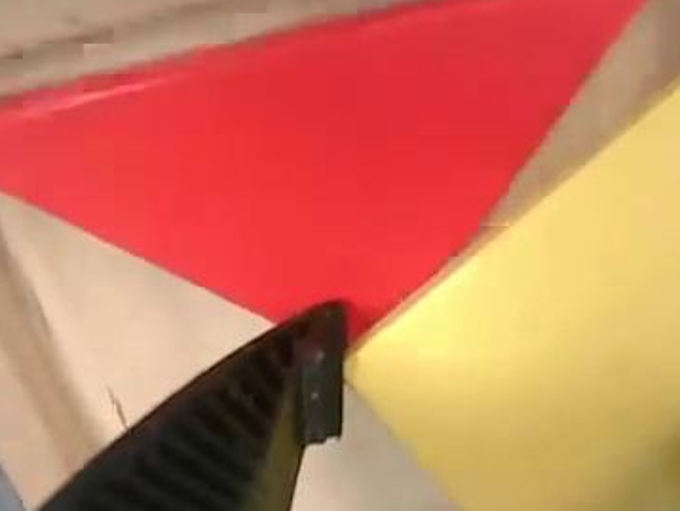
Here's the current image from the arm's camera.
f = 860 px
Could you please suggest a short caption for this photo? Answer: Gripper over colourful flat shapes
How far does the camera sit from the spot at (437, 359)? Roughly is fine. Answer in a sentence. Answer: Measured from the camera, the spot at (437, 359) is 12 centimeters away.
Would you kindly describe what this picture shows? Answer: A black ribbed gripper finger reaches in from the lower left towards a flat red piece and a flat yellow piece on a pale tan surface.
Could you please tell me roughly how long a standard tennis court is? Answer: A standard tennis court is about 23.8 metres (78 feet) long.
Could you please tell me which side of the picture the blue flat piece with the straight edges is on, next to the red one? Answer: That piece is yellow, on the right.
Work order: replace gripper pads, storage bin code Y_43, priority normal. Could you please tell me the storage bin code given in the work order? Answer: Y_43
